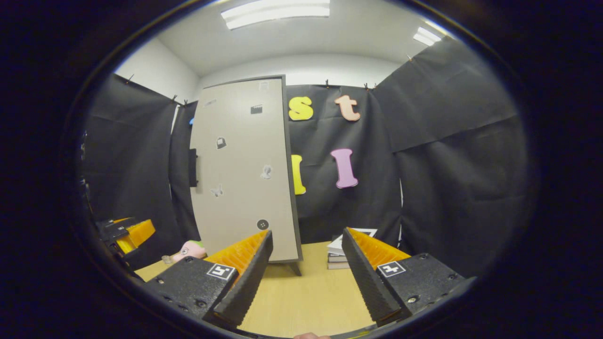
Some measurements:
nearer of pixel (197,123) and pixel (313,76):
pixel (197,123)
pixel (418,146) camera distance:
78 centimetres
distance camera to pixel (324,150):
106 centimetres
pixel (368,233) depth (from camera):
73 centimetres
